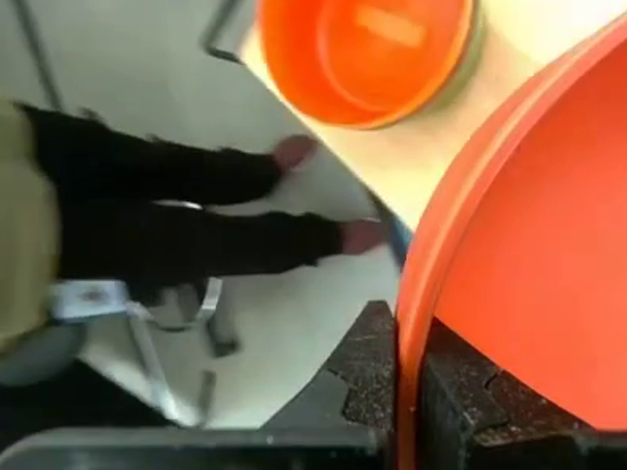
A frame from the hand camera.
Along the camera's viewing axis, point (219, 137) is 156.0 centimetres out.
The segment joining point (251, 62) and point (580, 278) has a length of 29.6 centimetres.
The z-distance from the camera to point (124, 70) is 173.9 centimetres.
The camera is separated from point (21, 202) by 64.3 centimetres.
Taking point (251, 62) as the reference, point (216, 92) is farther away by 117.9 centimetres.
Of point (580, 278) and point (603, 8), the lower depth value goes to point (580, 278).
The straight-line distance between point (603, 8) and point (216, 92) is 141.1 centimetres.
